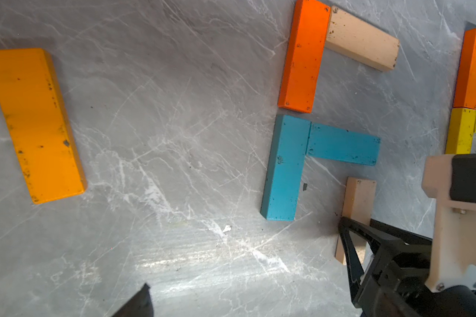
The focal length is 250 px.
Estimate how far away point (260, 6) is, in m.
0.211
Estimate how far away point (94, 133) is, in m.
0.177
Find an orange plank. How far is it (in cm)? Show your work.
Location: (312, 12)
Edges: (287, 50), (321, 56)
Apparent size = √((321 − 287)² + (56 − 50)²) = 35 px
Actual size ≈ 3.1 cm
Distance from the camera = focal length × actual size ÷ apparent size = 250 × 3.1 ÷ 35 = 22.1 cm
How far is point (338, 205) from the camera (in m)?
0.274
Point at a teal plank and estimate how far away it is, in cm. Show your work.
Location: (287, 153)
Edges: (268, 165), (302, 171)
Apparent size = √((302 − 268)² + (171 − 165)²) = 35 px
Actual size ≈ 3.3 cm
Distance from the camera = focal length × actual size ÷ apparent size = 250 × 3.3 ÷ 35 = 23.6 cm
